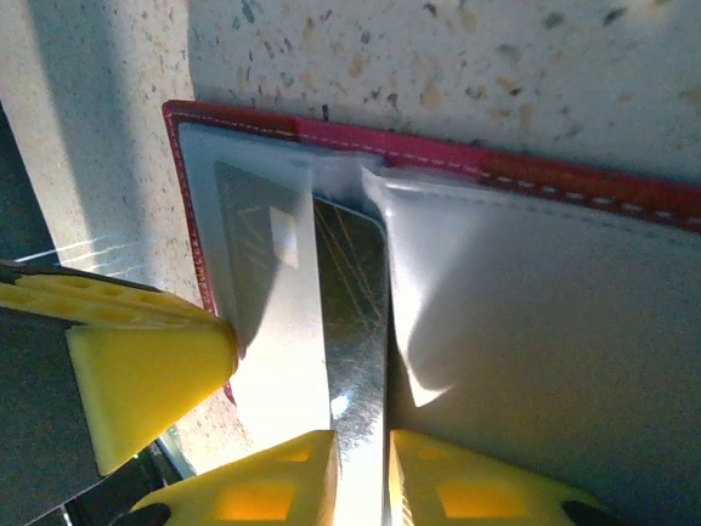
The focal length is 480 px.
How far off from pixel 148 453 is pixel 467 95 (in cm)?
44.4

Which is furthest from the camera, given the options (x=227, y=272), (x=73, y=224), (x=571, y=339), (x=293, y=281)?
(x=73, y=224)

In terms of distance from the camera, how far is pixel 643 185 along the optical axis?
4.9 centimetres

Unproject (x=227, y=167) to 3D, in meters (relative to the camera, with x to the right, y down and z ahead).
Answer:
(-0.026, -0.021, 0.104)

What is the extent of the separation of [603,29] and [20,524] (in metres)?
0.141

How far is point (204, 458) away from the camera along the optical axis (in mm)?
278

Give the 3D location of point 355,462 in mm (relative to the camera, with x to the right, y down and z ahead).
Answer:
(1, 44, 104)

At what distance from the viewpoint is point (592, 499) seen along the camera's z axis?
0.063m

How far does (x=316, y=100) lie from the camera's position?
0.088 meters

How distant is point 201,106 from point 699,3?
0.349 ft

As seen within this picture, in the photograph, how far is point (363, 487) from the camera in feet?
0.342

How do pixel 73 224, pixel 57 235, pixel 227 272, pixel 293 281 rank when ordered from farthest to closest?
pixel 57 235
pixel 73 224
pixel 227 272
pixel 293 281

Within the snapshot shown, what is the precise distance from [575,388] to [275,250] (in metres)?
0.063

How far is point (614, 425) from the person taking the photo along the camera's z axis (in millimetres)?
60

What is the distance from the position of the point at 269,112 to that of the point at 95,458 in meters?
0.085

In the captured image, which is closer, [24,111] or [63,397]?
[63,397]

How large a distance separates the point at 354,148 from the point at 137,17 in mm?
104

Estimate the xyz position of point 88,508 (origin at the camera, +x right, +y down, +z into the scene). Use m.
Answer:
(-0.213, 0.199, 0.379)

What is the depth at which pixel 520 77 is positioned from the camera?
0.057m

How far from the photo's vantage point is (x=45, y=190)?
1.476 ft

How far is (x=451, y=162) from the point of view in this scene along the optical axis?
6.5 centimetres

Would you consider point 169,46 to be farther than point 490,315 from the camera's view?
Yes

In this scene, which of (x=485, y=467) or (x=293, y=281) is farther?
(x=293, y=281)
